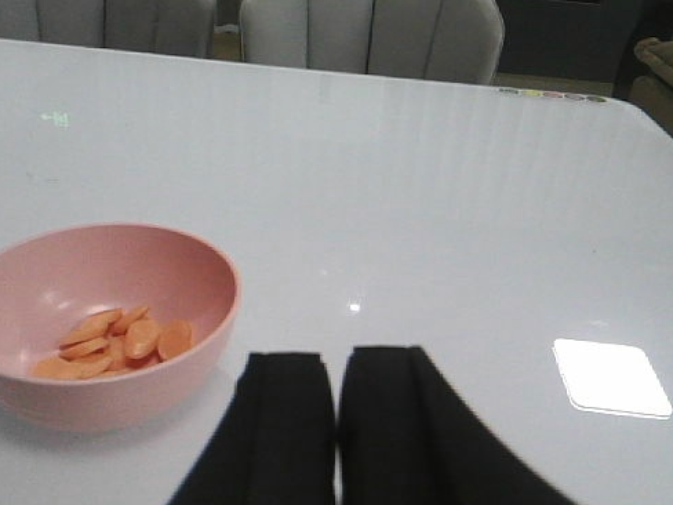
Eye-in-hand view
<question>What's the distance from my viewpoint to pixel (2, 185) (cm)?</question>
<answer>That's 54.0cm.</answer>
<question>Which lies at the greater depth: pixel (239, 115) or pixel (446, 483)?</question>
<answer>Pixel (239, 115) is deeper.</answer>
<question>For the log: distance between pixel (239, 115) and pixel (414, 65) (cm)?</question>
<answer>approx 65.2cm</answer>
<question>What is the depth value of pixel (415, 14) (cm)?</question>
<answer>Its depth is about 126.7cm.</answer>
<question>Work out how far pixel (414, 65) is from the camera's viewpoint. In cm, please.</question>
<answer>That's 129.0cm.</answer>
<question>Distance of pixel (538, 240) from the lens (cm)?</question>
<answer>54.7cm from the camera.</answer>
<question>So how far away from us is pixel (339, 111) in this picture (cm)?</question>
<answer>Looks like 76.5cm.</answer>
